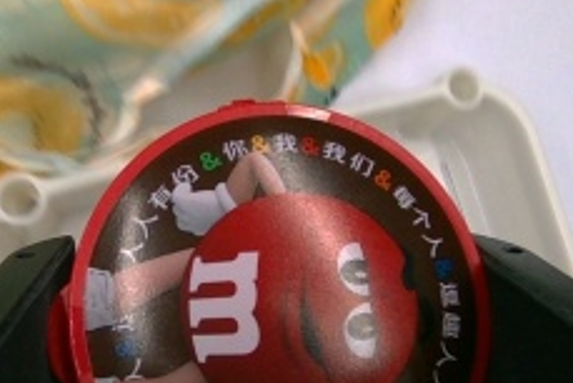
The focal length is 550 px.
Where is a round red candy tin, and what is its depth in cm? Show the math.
Position in the image: (278, 294)
Opposite edges: (71, 315), (486, 315)
Size in the image = 486 - 71 = 415 px
Real size ≈ 6.3 cm
Distance = focal length * real size / size in the image = 550 * 6.3 / 415 = 8.3 cm
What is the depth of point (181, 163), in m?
0.081
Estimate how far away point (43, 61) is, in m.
0.164
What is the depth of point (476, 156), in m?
0.232
